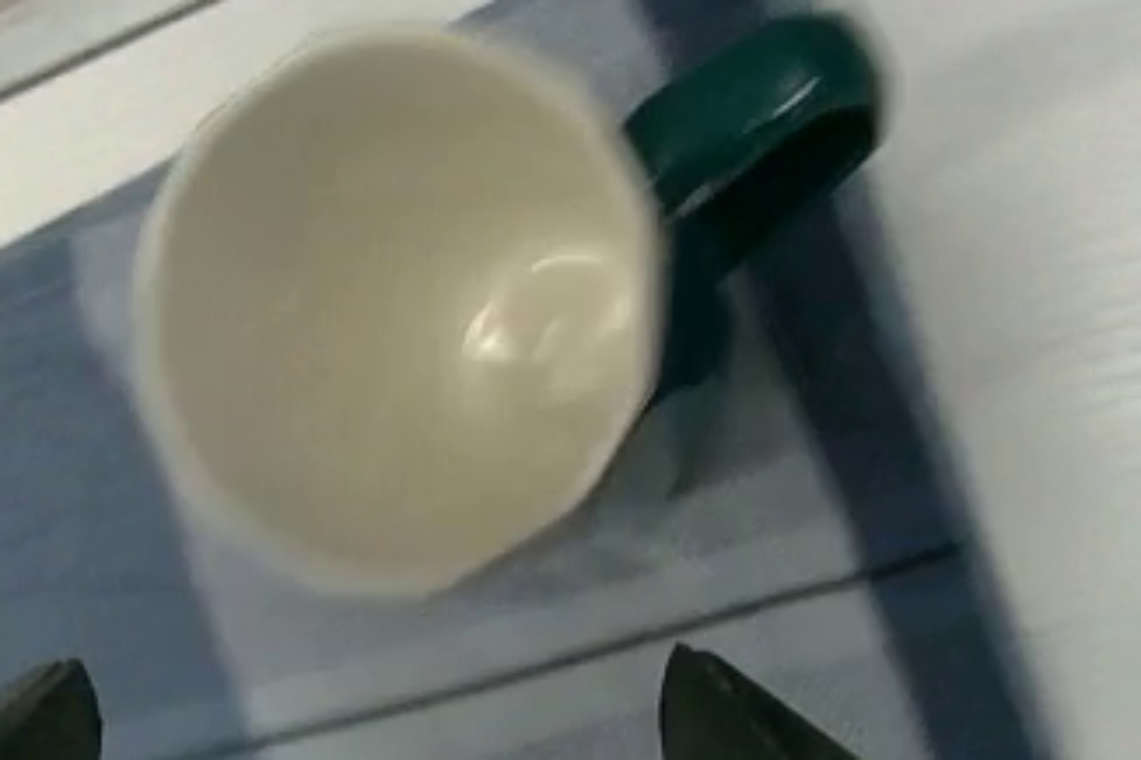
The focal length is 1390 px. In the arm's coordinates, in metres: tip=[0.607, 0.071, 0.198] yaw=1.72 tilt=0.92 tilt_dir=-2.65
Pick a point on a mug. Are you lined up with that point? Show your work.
Mug: pixel (400, 306)
Going straight down, the gripper lands at: (701, 576)
Error right in the picture ≈ -0.023 m
Error up in the picture ≈ 0.048 m
Picture right, in the arm's axes = (cos(yaw), sin(yaw)) = (cos(1.72), sin(1.72)) = (-0.149, 0.989)
Picture up, in the arm's axes = (-sin(yaw), cos(yaw)) = (-0.989, -0.149)
Move = error right · picture right + error up · picture up = -0.023 · (-0.149, 0.989) + 0.048 · (-0.989, -0.149) = (-0.044, -0.030) m
New position = tip + move = (0.607, 0.071) + (-0.044, -0.030) = (0.563, 0.041) m
Distance to move = √((-0.044)² + (-0.030)²) = 0.053 m
Lined up (within 0.02 m)? 0.053 ≥ 0.02, so no
